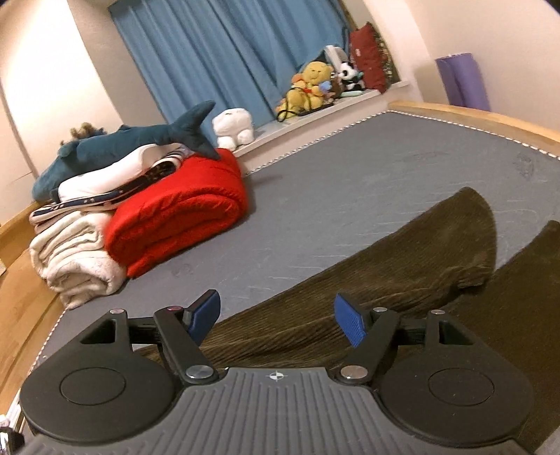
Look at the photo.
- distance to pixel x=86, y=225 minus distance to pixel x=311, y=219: 198 millimeters
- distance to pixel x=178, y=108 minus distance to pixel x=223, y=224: 879 millimeters
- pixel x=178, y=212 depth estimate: 829 millimeters
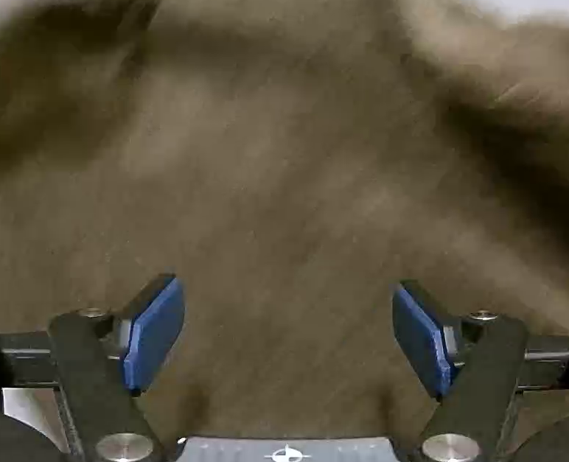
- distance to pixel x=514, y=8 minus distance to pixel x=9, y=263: 158 millimeters
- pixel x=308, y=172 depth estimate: 311 millimeters
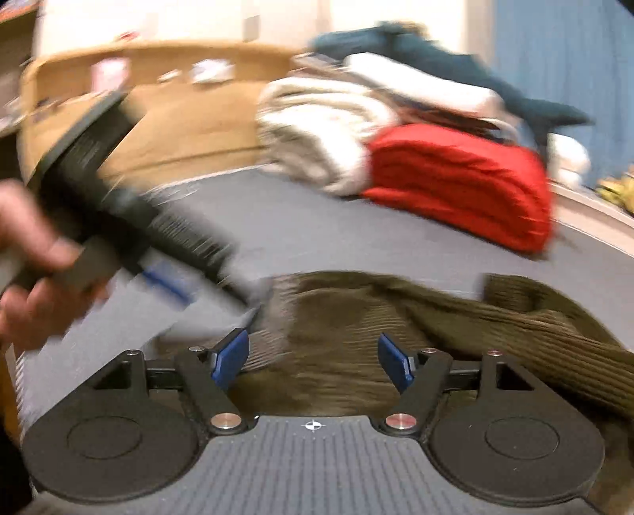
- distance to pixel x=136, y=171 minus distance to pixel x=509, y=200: 365 millimeters
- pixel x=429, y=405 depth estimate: 63 millimeters
